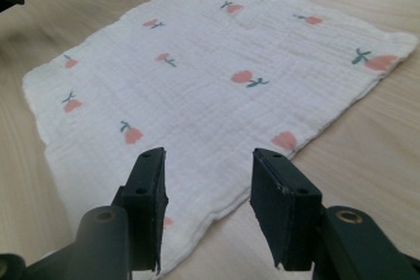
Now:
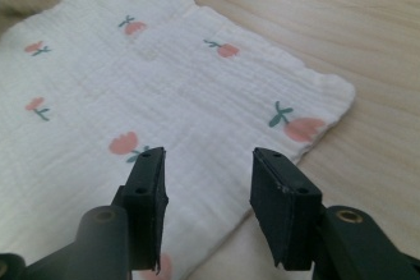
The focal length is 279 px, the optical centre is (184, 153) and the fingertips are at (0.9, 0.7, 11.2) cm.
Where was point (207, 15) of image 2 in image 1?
out of view
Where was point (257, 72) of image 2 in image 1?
[339, 32]
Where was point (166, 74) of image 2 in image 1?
[266, 36]
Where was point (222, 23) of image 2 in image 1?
[306, 4]
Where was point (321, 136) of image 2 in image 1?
[392, 68]
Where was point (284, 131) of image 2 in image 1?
[364, 65]
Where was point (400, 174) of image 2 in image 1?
out of view
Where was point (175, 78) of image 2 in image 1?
[274, 38]
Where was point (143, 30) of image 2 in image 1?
[242, 9]
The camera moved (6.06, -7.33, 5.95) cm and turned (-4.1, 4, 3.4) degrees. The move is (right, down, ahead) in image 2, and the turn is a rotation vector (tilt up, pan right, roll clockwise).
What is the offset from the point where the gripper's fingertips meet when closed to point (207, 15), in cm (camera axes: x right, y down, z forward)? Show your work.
Same point in image 1: out of view, so can't triangulate
Depth by eye ≈ 20.8 cm
Right of the camera = (x − centre x) × depth ÷ focal length = (207 − 184) × 20.8 ÷ 279 = 1.7 cm
Down from the camera = (y − centre y) × depth ÷ focal length = (15 − 153) × 20.8 ÷ 279 = -10.3 cm
From the fingertips = (right, down, depth) − fingertips = (1.7, -10.3, 20.8) − (0.9, 0.7, 11.2) = (0.8, -11.0, 9.6) cm
Between the fingers? no
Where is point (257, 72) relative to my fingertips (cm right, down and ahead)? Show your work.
Same point in image 1: (339, 32)
Lens distortion: small
Corrected for the turn = (339, 32) rotated by (4.1, -4, -3.4) degrees = (311, 4)
Parallax in y = 4 − 72 = -68 px
Pixels from centre = 4 − 153 = -149 px
Depth = (focal length × move down − pixels from centre × move ahead) ÷ parallax = (279 × (-7.33) − (-149) × 5.95) ÷ (-68) = (-2045.07 − (-886.55)) ÷ (-68) = -1158.52 ÷ (-68) = 17.0 cm
Right of the camera = (x − centre x) × depth ÷ focal length = (257 − 184) × 17.0 ÷ 279 = 4.4 cm
Down from the camera = (y − centre y) × depth ÷ focal length = (72 − 153) × 17.0 ÷ 279 = -4.9 cm
From the fingertips = (right, down, depth) − fingertips = (4.4, -4.9, 17.0) − (0.9, 0.7, 11.2) = (3.5, -5.6, 5.8) cm
Between the fingers? no
